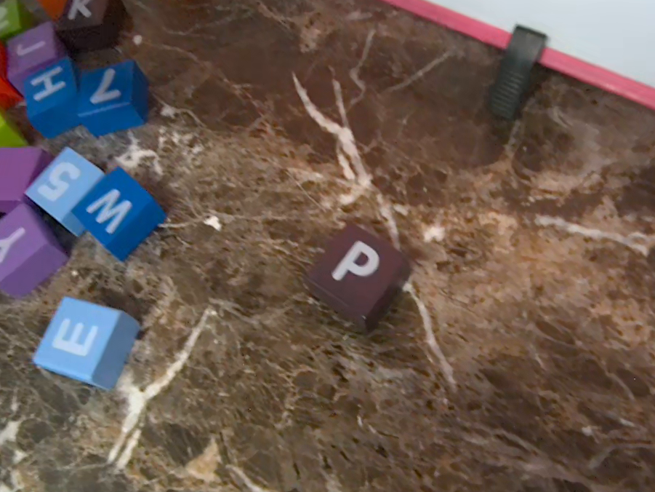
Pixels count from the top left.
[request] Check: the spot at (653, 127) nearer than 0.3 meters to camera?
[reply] yep
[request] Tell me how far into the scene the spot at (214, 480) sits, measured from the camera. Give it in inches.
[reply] It's roughly 6.9 inches from the lens.
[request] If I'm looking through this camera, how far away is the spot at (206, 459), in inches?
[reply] Roughly 7.1 inches from the viewpoint.
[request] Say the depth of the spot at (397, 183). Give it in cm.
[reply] I'd say 22.4 centimeters.
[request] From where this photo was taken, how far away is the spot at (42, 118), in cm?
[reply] Approximately 27.3 centimeters.
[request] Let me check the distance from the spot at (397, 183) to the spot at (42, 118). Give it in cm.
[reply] My estimate is 19.2 centimeters.
